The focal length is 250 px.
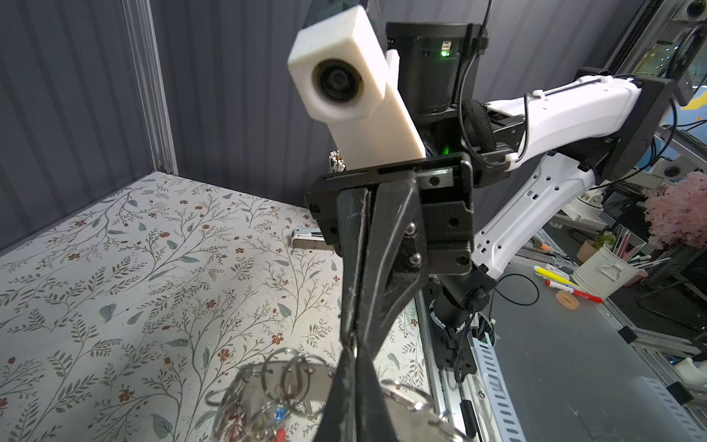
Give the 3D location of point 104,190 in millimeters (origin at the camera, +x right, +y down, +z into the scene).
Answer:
(-576, -65, 572)

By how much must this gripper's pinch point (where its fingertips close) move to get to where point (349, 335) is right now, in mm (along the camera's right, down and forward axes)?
(-1, -7, 8)

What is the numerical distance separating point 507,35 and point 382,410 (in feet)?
2.23

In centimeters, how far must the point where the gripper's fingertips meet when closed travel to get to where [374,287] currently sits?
3.1

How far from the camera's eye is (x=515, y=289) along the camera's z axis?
63.0 cm

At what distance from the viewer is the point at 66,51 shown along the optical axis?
17.48 inches

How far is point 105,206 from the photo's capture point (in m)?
0.53

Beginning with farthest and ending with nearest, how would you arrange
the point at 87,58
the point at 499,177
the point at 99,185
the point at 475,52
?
the point at 99,185 > the point at 87,58 > the point at 499,177 > the point at 475,52

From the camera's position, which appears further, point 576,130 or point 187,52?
point 187,52

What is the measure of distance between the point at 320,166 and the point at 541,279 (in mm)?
683

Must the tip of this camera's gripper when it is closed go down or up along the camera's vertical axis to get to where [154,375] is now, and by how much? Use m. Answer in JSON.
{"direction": "down", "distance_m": 0.134}

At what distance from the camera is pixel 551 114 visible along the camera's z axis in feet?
0.91

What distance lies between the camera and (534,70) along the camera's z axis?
541 mm

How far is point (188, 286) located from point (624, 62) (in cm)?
93.2

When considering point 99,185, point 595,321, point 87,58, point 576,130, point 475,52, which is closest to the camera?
point 475,52

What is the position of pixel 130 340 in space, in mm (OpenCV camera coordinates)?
(-310, 155, 344)

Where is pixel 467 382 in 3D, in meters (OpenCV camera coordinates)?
(0.187, 0.247, 0.408)

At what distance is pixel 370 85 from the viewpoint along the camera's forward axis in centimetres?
10.5

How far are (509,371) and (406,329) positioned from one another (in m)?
0.19

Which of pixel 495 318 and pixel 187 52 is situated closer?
pixel 495 318

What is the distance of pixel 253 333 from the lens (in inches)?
15.42

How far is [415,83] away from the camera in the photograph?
7.35 inches

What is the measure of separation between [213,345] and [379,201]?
36.3cm

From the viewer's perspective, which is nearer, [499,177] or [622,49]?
[499,177]

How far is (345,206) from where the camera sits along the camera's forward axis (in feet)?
0.48

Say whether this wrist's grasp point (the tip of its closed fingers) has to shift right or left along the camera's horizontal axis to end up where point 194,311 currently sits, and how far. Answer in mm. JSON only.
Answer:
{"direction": "left", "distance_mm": 254}

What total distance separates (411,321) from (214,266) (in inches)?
15.41
